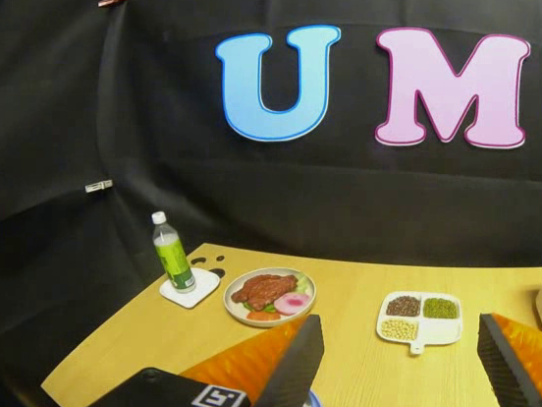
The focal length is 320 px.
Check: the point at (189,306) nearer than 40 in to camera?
Yes.
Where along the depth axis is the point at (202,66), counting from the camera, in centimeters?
From the lens, the point at (202,66) is about 83.7 cm away.
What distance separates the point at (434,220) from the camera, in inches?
The distance between the lens and the point at (434,220) is 28.3 in.
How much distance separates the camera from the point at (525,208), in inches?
The estimated depth of the point at (525,208) from the camera is 24.0 in.
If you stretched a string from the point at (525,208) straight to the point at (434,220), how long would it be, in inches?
Measured in 3D, the distance from the point at (525,208) to the point at (434,220) is 9.6 in.
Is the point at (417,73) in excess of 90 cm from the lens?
No.
